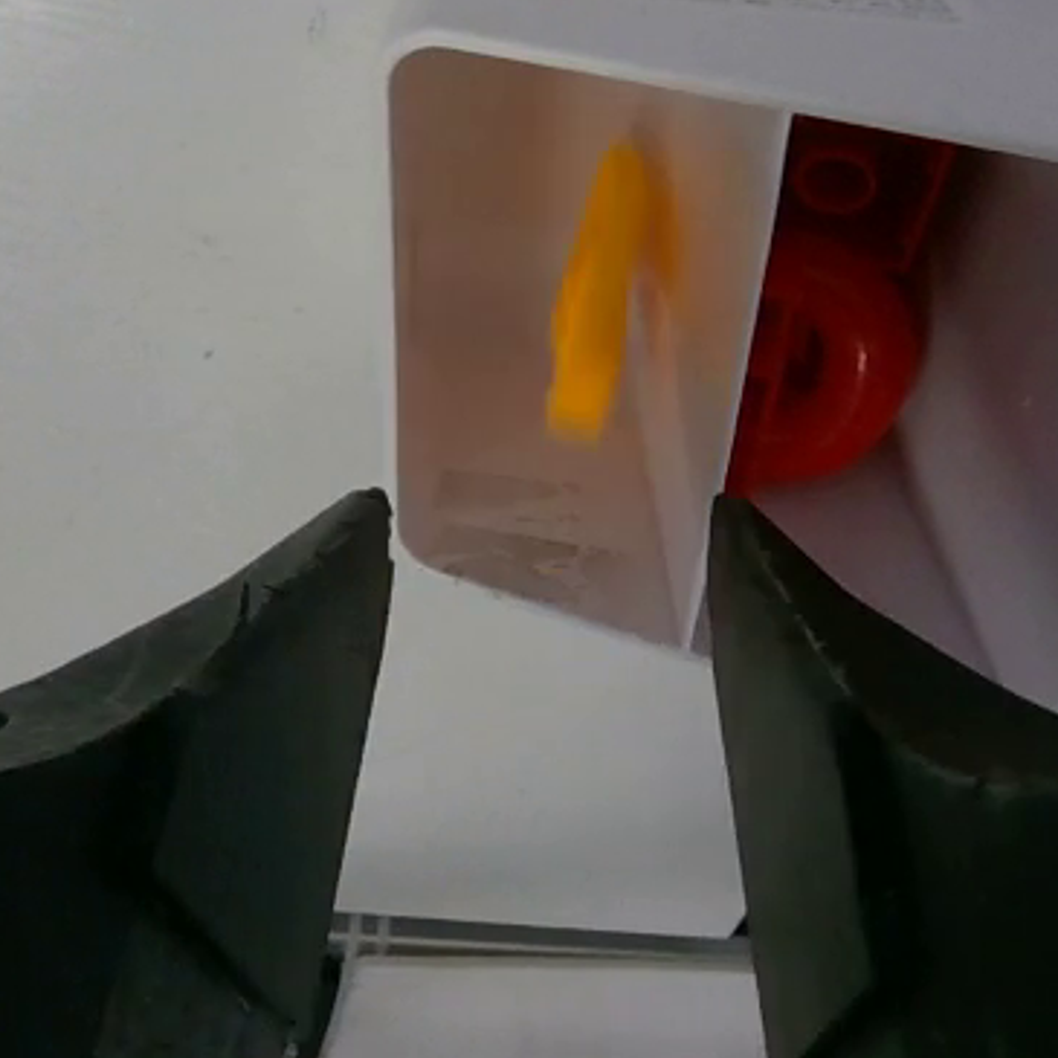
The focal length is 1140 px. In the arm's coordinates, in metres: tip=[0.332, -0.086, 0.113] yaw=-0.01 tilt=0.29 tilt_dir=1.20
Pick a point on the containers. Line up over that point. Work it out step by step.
Containers: at (940, 18)
Going straight down, the gripper lands at: (513, 194)
Gap right in the image ≈ 0.061 m
Gap up in the image ≈ 0.050 m
Image right, in the arm's axes = (cos(yaw), sin(yaw)) = (cos(-0.01), sin(-0.01)) = (1.000, -0.010)
Image up, in the arm's axes = (-sin(yaw), cos(yaw)) = (0.010, 1.000)
Move = gap right × image right + gap up × image up = 0.061 × (1.000, -0.010) + 0.050 × (0.010, 1.000) = (0.061, 0.049) m
Target = tip + move = (0.332, -0.086) + (0.061, 0.049) = (0.393, -0.037) m
Distance to move = √(0.061² + 0.049²) = 0.078 m
Lined up to begin with (within 0.02 m)? 0.078 ≥ 0.02, so no
